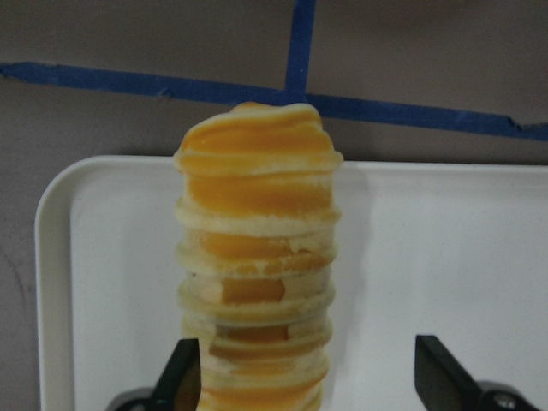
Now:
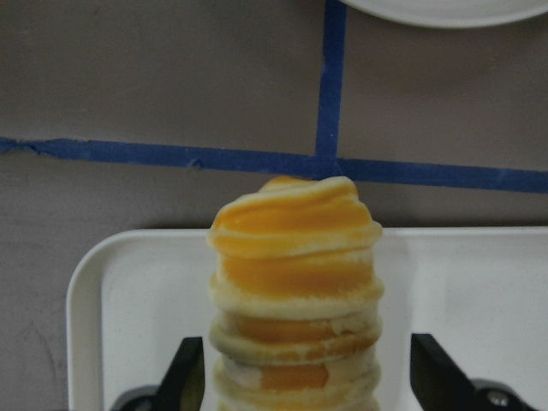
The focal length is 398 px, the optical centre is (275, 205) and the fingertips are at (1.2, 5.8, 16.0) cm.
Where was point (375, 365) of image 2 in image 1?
[330, 285]
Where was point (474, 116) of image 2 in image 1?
[440, 59]
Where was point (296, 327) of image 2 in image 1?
[256, 243]
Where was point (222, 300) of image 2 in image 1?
[187, 218]
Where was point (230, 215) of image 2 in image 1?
[197, 136]
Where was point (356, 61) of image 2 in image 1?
out of view
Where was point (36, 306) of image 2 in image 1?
[4, 231]
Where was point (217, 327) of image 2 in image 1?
[183, 246]
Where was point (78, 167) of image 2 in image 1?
[46, 92]
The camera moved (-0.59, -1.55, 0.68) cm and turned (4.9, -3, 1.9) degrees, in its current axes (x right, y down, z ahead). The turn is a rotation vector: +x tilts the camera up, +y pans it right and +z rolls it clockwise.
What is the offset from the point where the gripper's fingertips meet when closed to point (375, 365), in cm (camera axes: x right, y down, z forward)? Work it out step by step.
Match in image 1: (330, 285)
Lens distortion: small
With the camera's turn undone = (330, 285) rotated by (-4.9, 3, -1.9) degrees = (356, 320)
Parallax in y = 320 - 365 = -45 px
Pixels from centre = 320 - 205 = 115 px
Depth = (focal length × move down - pixels from centre × move ahead) / parallax = (398 × (-1.55) - 115 × 0.68) / (-45) = (-616.9 - 78.2) / (-45) = -695.1 / (-45) = 15.4 cm
Right of the camera = (x - centre x) × depth / focal length = (375 - 275) × 15.4 / 398 = 3.9 cm
Down from the camera = (y - centre y) × depth / focal length = (365 - 205) × 15.4 / 398 = 6.2 cm
Offset = (right, down, depth) - fingertips = (3.9, 6.2, 15.4) - (1.2, 5.8, 16.0) = (2.7, 0.4, -0.6) cm
Between the fingers? maybe
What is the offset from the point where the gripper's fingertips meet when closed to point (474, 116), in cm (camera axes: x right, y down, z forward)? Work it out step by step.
Match in image 1: (440, 59)
Lens distortion: small
With the camera's turn undone = (440, 59) rotated by (-4.9, 3, -1.9) degrees = (456, 88)
Parallax in y = 88 - 116 = -28 px
Pixels from centre = 88 - 205 = -117 px
Depth = (focal length × move down - pixels from centre × move ahead) / parallax = (398 × (-1.55) - (-117) × 0.68) / (-28) = (-616.9 - (-79.56)) / (-28) = -537.34 / (-28) = 19.2 cm
Right of the camera = (x - centre x) × depth / focal length = (474 - 275) × 19.2 / 398 = 9.6 cm
Down from the camera = (y - centre y) × depth / focal length = (116 - 205) × 19.2 / 398 = -4.3 cm
Offset = (right, down, depth) - fingertips = (9.6, -4.3, 19.2) - (1.2, 5.8, 16.0) = (8.4, -10.1, 3.2) cm
Between the fingers? no
